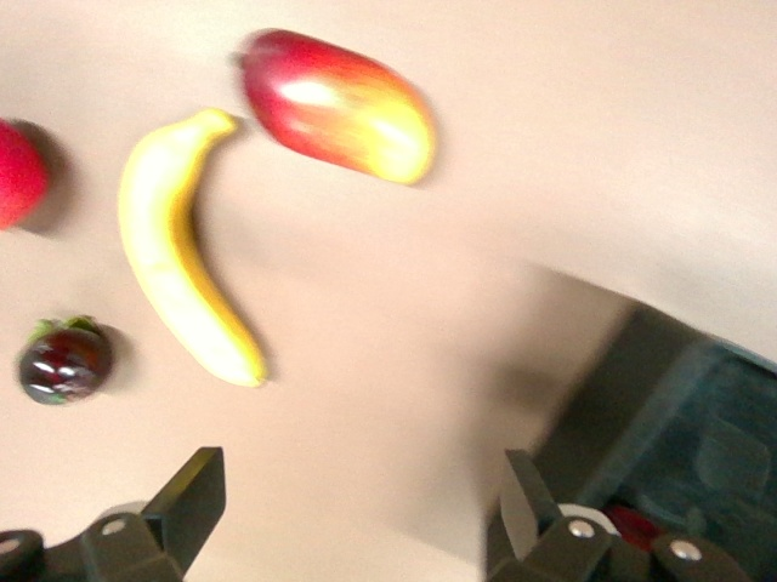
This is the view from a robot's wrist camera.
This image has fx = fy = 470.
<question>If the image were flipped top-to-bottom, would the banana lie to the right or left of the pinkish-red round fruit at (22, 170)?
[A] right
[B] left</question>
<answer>A</answer>
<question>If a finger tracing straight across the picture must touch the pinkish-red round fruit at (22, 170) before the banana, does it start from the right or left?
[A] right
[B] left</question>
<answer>B</answer>
